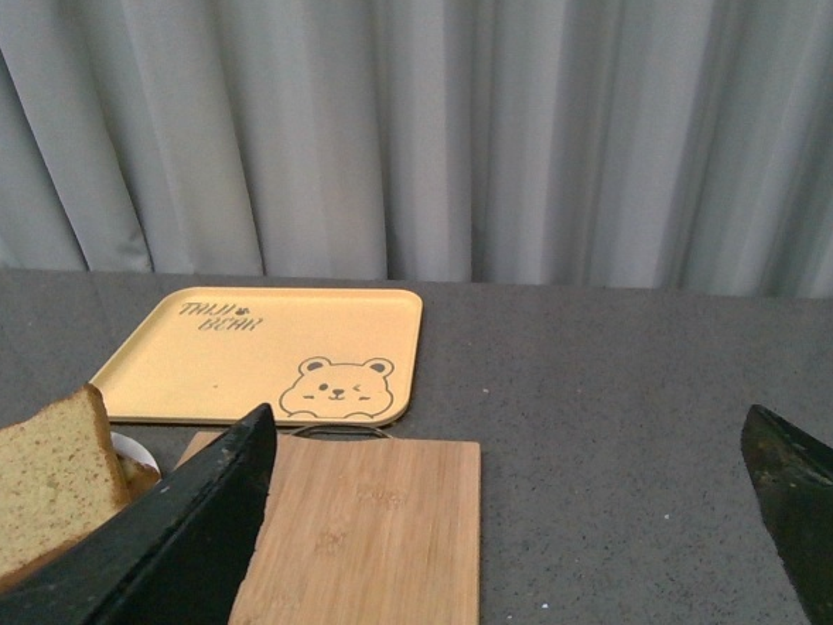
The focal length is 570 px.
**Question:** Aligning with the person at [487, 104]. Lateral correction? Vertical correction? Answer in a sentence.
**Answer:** This image doesn't seem to have a person in it.

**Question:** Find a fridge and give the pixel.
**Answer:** I can't spot any fridge.

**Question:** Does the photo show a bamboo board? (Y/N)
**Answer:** Y

